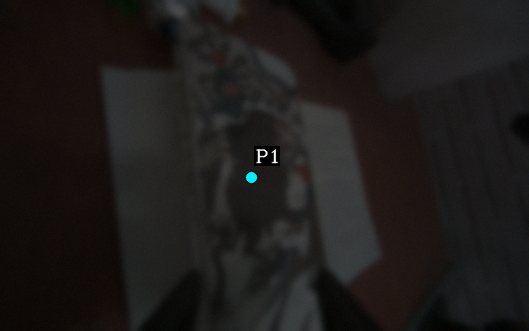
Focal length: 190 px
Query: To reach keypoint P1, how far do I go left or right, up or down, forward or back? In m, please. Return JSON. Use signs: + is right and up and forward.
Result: {"right_m": -0.007, "up_m": 0.021, "forward_m": 0.056}
